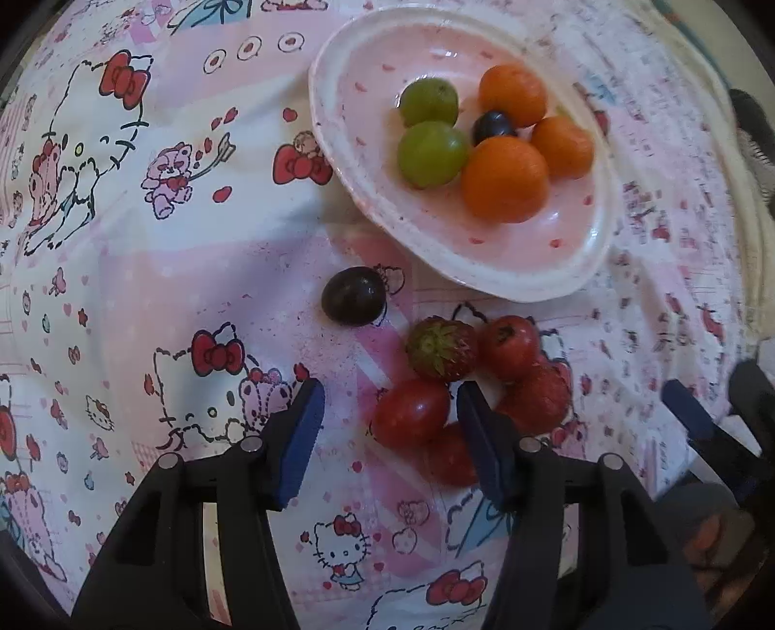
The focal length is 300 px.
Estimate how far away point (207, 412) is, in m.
0.101
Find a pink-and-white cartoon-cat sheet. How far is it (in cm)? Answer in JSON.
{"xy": [146, 272], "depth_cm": 8.6}
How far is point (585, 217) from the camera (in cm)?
15.4
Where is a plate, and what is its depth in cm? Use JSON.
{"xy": [572, 286], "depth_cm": 13.2}
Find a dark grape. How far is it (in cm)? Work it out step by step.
Location: (354, 296)
Edge pixels: (321, 296), (387, 296)
Apparent size = 387 - 321 = 66 px
Physical size ≈ 2.6 cm
Distance = focal length × physical size / apparent size = 300 × 2.6 / 66 = 11.8 cm
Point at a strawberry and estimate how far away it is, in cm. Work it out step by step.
Location: (441, 349)
Edge pixels: (404, 341), (475, 357)
Apparent size = √((475 - 404)² + (357 - 341)²) = 73 px
Physical size ≈ 3.0 cm
Distance = focal length × physical size / apparent size = 300 × 3.0 / 73 = 12.3 cm
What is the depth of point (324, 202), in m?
0.112
